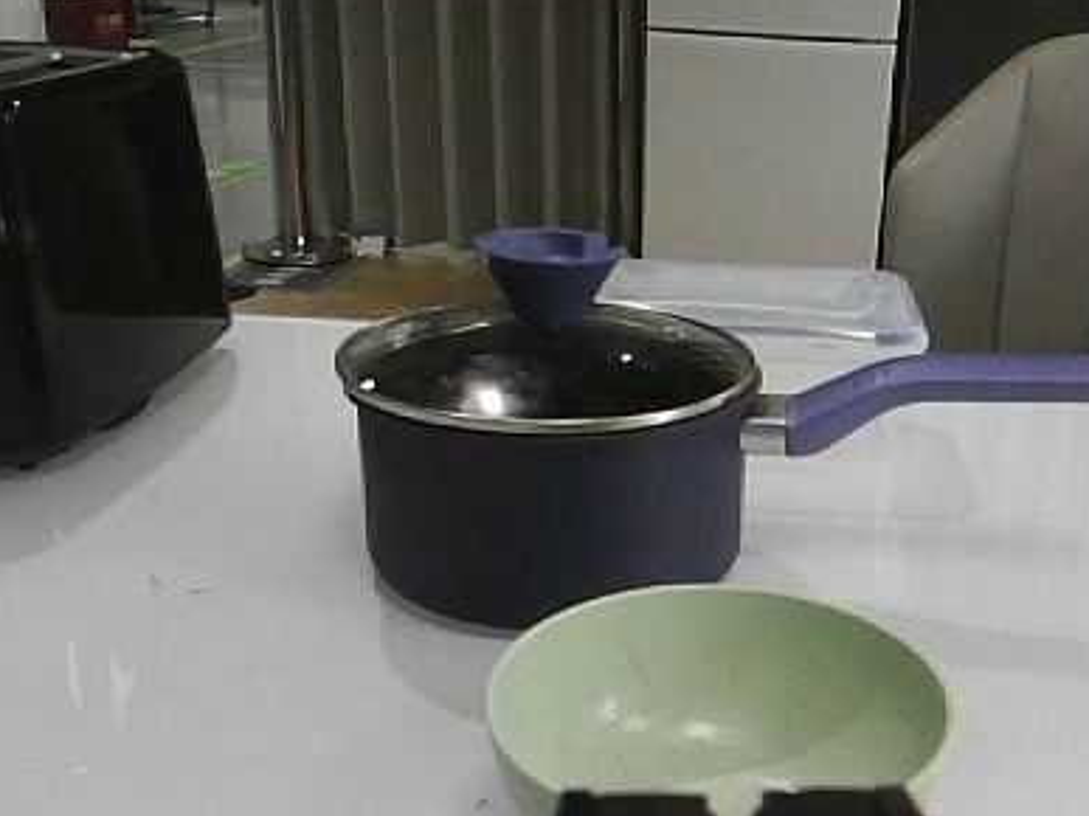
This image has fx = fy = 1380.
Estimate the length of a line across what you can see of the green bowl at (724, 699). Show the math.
Real size ≈ 13.4 cm
Edge pixels: (488, 716), (952, 716)
Apparent size = 952 - 488 = 464 px
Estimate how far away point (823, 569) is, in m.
0.609
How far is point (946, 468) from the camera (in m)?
0.721
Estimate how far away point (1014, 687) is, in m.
0.523
